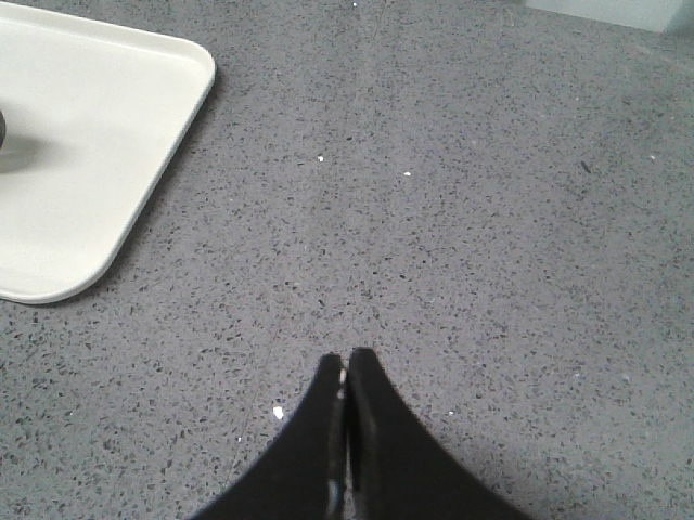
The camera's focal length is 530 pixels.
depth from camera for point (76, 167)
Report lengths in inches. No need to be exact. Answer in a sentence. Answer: Point (76, 167) has a depth from the camera of 13 inches.
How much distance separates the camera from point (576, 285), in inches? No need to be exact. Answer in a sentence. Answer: The estimated depth of point (576, 285) from the camera is 12 inches.
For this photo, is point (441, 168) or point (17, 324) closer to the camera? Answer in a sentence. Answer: Comparing point (441, 168) with point (17, 324), the nearer to the camera is point (17, 324).
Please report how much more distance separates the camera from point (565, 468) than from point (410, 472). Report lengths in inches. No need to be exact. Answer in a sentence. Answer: How much farther point (565, 468) is than point (410, 472) from the camera: 7 inches.
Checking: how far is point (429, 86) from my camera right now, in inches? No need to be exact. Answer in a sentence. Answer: From the lens, point (429, 86) is about 16 inches away.
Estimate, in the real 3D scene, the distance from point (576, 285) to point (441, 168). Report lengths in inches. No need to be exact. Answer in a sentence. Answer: Measured in 3D, the distance from point (576, 285) to point (441, 168) is 4 inches.
